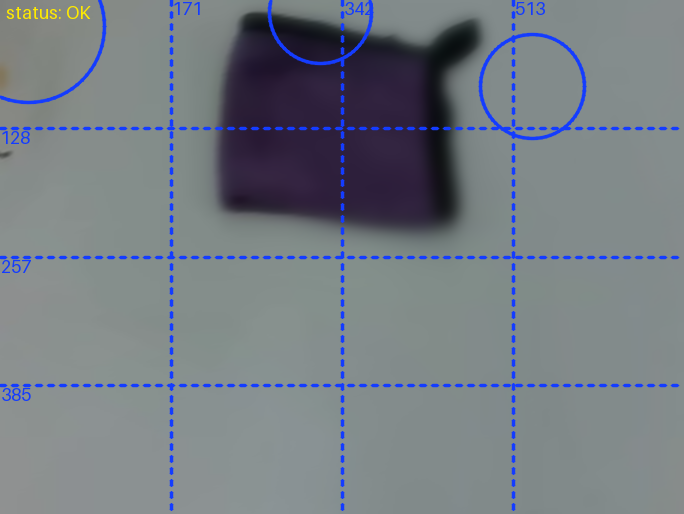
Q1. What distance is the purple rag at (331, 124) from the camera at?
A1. Roughly 60.7 cm

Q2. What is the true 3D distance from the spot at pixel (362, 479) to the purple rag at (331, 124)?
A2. Roughly 18.1 cm

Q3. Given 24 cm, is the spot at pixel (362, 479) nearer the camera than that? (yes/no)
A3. No

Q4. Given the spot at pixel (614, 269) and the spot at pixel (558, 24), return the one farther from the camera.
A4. The spot at pixel (558, 24)

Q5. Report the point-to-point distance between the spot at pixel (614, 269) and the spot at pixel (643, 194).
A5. Roughly 4.9 cm

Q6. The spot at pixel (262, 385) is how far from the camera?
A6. Roughly 53.7 cm

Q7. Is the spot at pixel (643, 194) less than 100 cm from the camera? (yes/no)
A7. Yes

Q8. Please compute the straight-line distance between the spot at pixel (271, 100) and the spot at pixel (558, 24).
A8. Roughly 16.9 cm

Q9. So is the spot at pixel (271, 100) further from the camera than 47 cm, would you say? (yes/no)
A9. Yes

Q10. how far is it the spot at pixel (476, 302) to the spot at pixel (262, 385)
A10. Roughly 10.6 cm

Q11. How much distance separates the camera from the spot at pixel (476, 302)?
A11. Roughly 57.0 cm

